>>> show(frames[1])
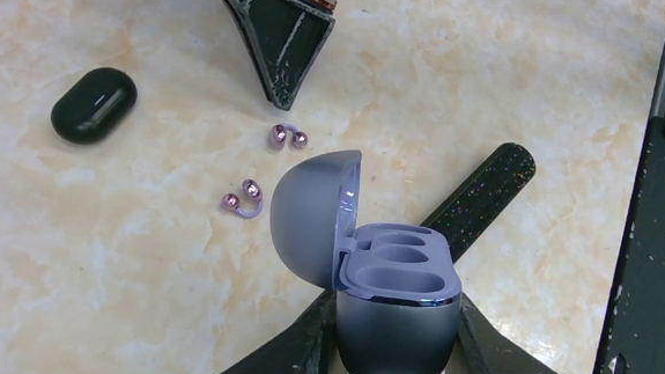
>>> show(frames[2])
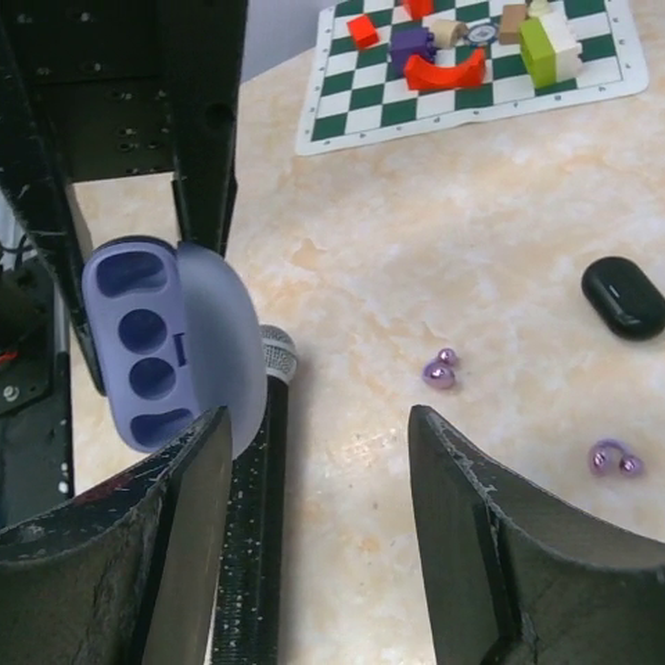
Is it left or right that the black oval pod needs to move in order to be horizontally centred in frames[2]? Left
